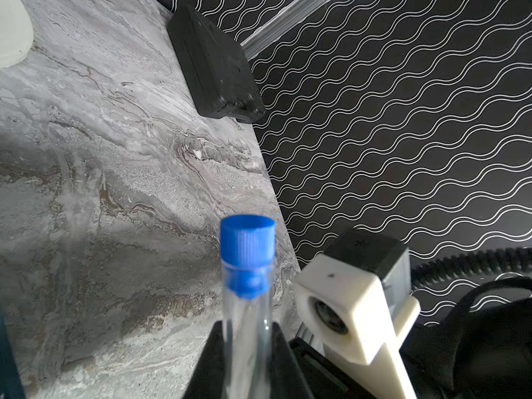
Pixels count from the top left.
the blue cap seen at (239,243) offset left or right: left 0.3 cm
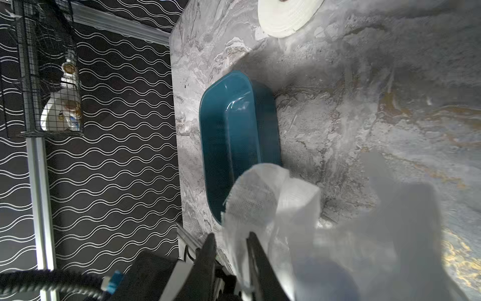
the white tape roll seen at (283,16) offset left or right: right 7.1 cm
